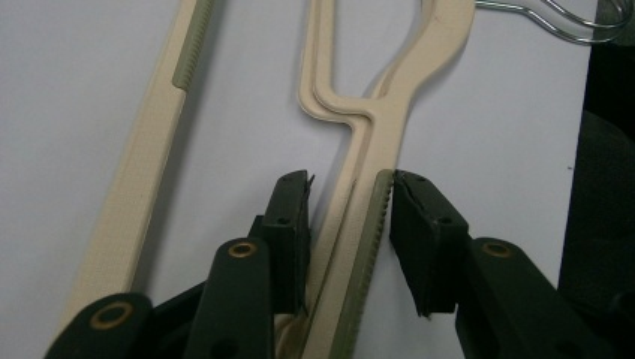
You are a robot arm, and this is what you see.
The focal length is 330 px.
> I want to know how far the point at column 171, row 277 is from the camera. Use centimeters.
Roughly 10.0 cm
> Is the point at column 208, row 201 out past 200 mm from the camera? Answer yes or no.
No
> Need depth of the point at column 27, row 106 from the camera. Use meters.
Roughly 0.120 m
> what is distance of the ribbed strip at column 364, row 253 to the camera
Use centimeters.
Roughly 9.9 cm
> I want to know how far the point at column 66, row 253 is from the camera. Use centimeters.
Roughly 10.0 cm
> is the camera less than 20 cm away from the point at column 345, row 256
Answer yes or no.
Yes
